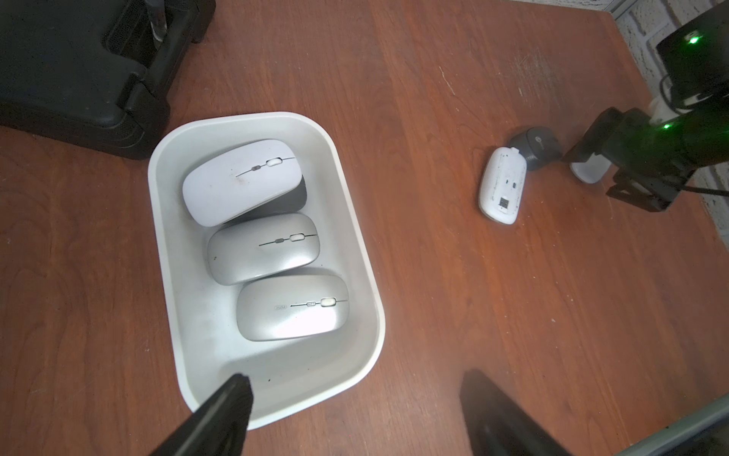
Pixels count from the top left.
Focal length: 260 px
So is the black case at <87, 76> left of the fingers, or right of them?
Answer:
left
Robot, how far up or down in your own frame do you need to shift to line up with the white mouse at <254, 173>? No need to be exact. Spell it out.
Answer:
up by twenty-seven millimetres
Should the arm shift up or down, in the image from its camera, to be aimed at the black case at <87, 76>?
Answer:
up
